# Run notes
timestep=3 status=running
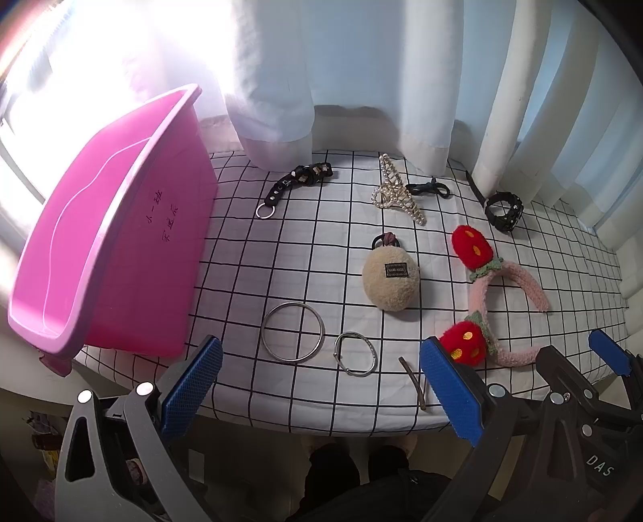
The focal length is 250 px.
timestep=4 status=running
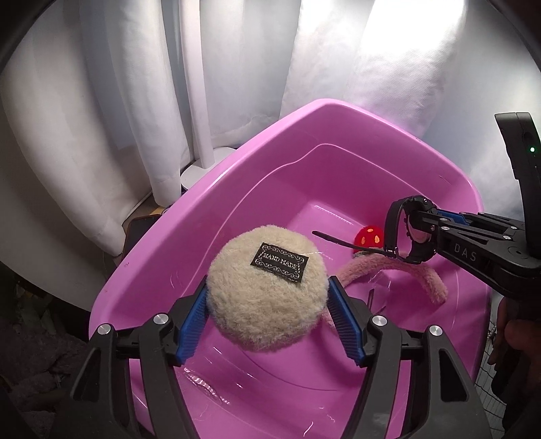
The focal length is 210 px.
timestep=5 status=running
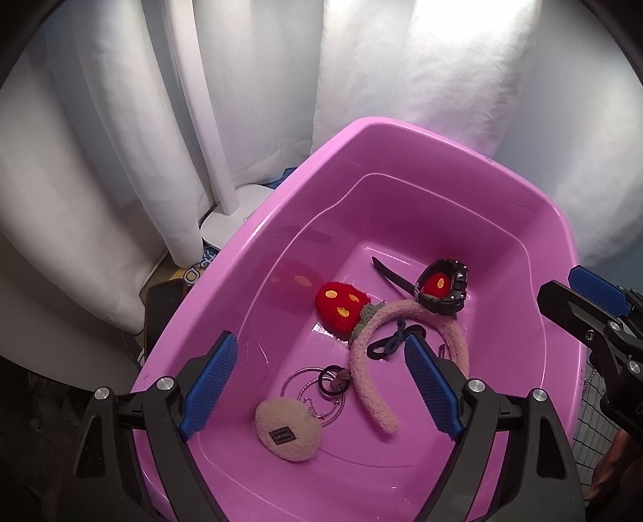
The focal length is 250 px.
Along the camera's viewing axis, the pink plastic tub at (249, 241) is 0.134 m out.
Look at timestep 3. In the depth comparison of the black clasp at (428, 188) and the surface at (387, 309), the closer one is the surface at (387, 309).
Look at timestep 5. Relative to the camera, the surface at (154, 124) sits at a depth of 0.167 m.
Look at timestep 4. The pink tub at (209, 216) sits 0.146 m from the camera.
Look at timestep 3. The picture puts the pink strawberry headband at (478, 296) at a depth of 0.258 m.
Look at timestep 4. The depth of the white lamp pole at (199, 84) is 0.242 m.
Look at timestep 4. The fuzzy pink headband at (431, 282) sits 0.166 m from the camera.
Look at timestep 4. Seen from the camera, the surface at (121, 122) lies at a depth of 0.219 m.
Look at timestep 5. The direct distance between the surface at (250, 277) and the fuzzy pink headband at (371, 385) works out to 0.171 m.
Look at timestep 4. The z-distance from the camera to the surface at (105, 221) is 0.245 m.
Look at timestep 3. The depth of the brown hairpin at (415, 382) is 0.244 m.
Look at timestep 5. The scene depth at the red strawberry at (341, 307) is 0.272 m.
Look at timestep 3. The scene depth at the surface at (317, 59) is 0.266 m.
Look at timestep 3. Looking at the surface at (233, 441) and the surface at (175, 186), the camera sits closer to the surface at (175, 186).
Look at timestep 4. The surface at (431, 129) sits 0.223 m from the camera.
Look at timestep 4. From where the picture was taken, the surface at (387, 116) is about 0.209 m away.
